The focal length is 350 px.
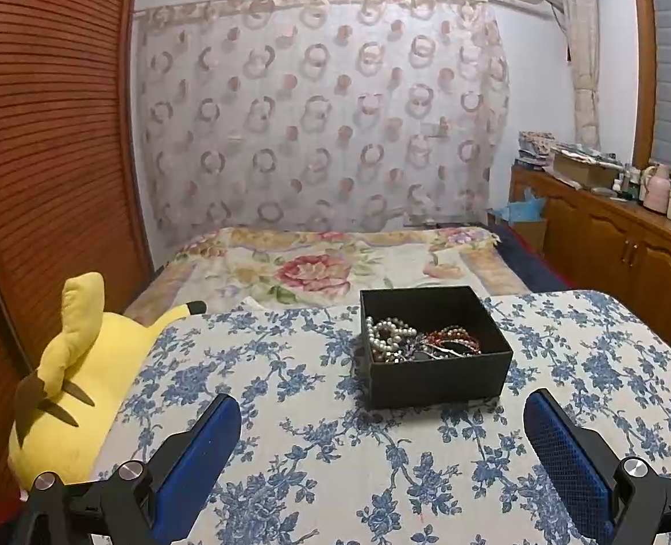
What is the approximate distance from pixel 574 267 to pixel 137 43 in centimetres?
289.8

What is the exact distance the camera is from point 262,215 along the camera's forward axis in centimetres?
217.0

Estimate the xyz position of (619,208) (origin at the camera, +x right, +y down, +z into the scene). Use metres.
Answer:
(1.270, -0.321, 1.207)

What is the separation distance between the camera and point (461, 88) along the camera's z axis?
188.3 centimetres

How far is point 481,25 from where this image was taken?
1704 millimetres

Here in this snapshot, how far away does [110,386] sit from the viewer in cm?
48.6

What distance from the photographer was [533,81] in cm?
187.2

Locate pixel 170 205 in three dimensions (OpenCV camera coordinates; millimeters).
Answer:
(-1076, -440, 2087)

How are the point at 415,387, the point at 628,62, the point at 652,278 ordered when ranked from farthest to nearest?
the point at 628,62 > the point at 652,278 > the point at 415,387

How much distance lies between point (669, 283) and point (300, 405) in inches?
57.91

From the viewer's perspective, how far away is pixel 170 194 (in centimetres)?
206.0

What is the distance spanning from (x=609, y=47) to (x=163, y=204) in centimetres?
300.7

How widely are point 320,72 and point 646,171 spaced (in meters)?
1.86

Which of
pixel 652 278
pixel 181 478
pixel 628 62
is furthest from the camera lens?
pixel 628 62

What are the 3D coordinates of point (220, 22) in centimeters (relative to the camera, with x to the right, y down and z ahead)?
(-74.2, -149.3, 164.7)

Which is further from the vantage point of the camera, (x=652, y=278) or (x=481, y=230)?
(x=481, y=230)

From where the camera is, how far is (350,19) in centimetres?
170.8

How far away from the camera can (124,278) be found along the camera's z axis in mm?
1077

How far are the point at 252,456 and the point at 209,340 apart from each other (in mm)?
188

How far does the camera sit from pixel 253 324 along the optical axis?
1.455ft

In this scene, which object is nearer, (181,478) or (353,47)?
(181,478)

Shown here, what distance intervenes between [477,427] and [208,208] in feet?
7.03

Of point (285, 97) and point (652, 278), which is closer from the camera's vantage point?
point (652, 278)
